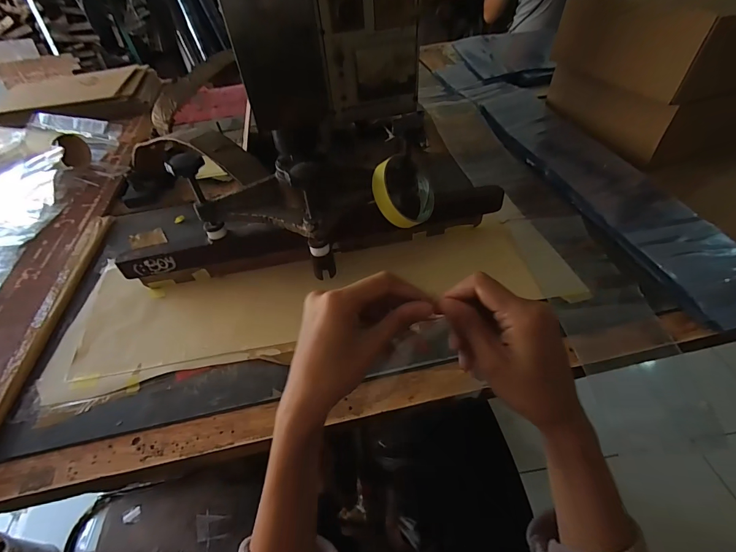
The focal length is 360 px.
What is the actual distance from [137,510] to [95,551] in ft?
0.403

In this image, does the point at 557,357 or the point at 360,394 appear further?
the point at 360,394

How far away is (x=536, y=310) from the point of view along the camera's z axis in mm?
222

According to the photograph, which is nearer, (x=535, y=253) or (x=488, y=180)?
(x=535, y=253)

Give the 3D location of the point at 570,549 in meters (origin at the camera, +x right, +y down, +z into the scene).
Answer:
(0.142, 0.193, 0.251)

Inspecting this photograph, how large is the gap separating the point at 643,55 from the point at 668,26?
43 millimetres

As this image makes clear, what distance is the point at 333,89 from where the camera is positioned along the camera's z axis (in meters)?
0.581

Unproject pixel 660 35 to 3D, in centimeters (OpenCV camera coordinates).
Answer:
(40.6, -33.3, 49.4)

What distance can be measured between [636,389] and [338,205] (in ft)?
5.126

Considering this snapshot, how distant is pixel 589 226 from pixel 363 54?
1.378 feet

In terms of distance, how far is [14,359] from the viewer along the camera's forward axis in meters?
0.397

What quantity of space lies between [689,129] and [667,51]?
0.410 feet

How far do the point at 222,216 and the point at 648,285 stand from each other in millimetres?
496

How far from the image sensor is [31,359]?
39.8 cm

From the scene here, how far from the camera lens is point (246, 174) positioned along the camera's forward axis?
48.0 cm

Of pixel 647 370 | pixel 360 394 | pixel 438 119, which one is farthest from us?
pixel 647 370

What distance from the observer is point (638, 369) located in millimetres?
1390

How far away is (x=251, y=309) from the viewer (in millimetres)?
432

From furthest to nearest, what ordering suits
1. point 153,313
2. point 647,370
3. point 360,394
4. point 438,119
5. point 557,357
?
point 647,370 → point 438,119 → point 153,313 → point 360,394 → point 557,357

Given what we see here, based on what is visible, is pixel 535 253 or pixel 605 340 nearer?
pixel 605 340

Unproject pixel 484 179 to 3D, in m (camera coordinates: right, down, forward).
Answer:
(0.189, -0.157, 0.577)

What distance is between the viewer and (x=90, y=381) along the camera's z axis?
38.1 centimetres

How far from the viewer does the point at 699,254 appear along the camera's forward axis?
42.2cm
